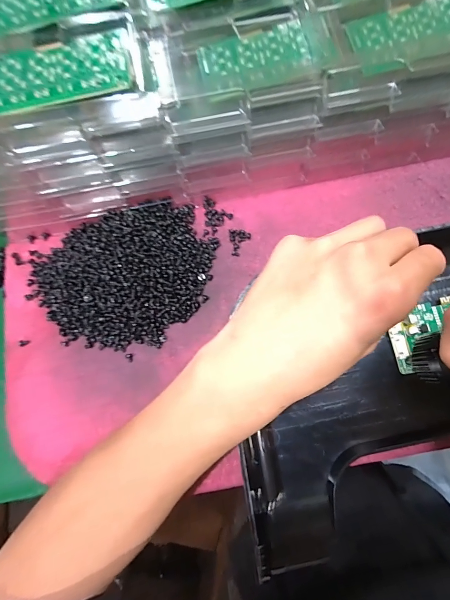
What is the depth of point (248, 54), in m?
0.23
